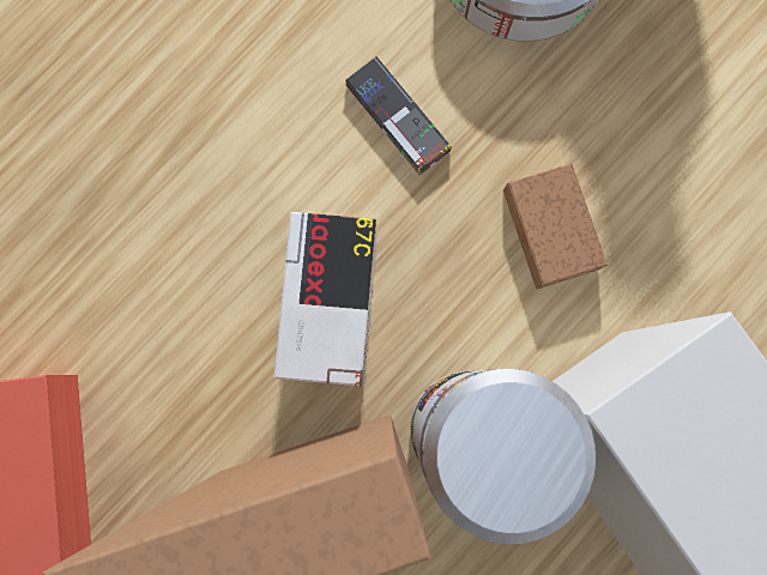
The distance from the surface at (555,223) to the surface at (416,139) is 76 millimeters.
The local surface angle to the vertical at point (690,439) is 90 degrees.
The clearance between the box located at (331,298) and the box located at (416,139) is 37 millimeters.
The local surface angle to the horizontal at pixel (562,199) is 0 degrees.
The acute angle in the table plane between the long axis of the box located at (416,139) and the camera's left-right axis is 51 degrees.
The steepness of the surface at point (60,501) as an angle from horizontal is 88 degrees.
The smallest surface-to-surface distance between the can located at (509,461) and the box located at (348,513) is 5 millimeters.
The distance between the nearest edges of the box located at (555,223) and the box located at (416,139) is 32 millimeters.
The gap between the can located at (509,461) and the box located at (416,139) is 96 millimeters.
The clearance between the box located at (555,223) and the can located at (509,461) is 47 millimeters.
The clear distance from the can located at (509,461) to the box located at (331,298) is 26 millimeters.
